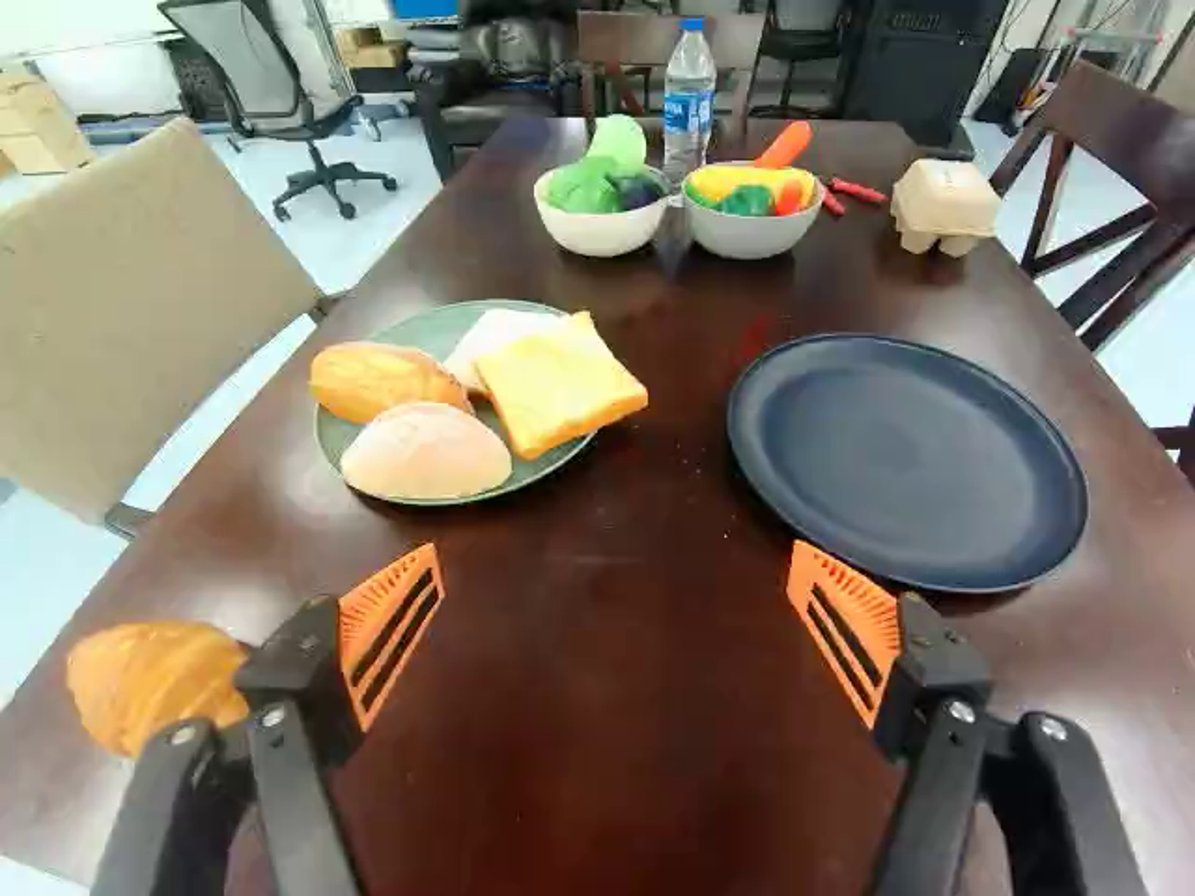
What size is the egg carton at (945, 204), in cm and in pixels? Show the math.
Real size ≈ 10.9 cm
Opposite edges: (940, 250), (951, 162)
Size in the image = √((951 - 940)² + (250 - 162)²) = 89 px
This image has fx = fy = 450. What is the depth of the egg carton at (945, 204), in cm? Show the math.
Depth = focal length × real size / size in the image = 450 × 10.9 / 89 = 55.1 cm
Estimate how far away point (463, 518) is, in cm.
32.7
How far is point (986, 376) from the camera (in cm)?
38.7
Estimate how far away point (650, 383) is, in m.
0.41
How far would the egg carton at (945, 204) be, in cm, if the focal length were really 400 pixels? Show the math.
Depth = focal length × real size / size in the image = 400 × 10.9 / 89 = 49.0 cm
